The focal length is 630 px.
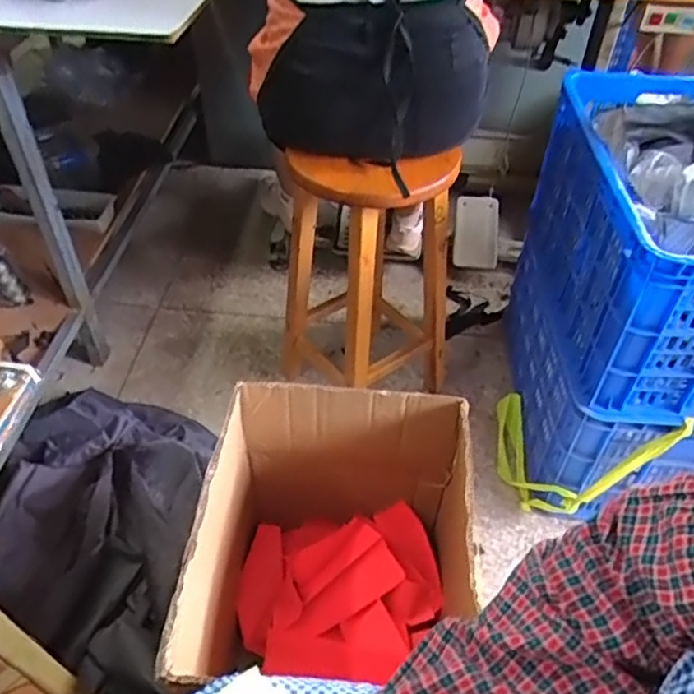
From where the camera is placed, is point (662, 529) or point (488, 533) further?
point (488, 533)

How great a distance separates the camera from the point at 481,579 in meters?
1.13

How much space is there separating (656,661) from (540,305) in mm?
996

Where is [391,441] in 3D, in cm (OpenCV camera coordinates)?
(6.3, 13.3, 89.4)

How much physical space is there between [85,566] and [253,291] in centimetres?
79.4

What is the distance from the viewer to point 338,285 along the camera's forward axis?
5.405 ft

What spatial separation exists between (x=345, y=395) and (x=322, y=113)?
1.447 feet

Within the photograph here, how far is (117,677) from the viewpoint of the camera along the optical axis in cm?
98.8

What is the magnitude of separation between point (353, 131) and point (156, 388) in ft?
2.38

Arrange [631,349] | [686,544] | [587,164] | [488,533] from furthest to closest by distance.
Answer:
[488,533] > [587,164] > [631,349] > [686,544]

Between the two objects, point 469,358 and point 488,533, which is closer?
point 488,533

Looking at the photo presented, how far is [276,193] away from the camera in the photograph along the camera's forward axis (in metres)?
1.69

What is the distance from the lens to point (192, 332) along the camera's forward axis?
1.54 metres

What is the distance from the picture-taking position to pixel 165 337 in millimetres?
1513

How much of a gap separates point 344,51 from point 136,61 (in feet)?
4.37

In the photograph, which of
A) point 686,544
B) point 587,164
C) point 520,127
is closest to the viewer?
point 686,544

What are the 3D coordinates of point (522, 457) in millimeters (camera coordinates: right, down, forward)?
(358, 225, 1290)

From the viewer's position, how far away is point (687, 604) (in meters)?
0.30

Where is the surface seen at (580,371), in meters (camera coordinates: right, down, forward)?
(0.372, 0.039, 1.011)

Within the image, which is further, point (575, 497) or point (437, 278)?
point (437, 278)

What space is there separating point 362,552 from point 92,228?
94.4 cm

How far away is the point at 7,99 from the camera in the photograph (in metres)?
1.04

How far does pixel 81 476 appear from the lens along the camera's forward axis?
1.18m
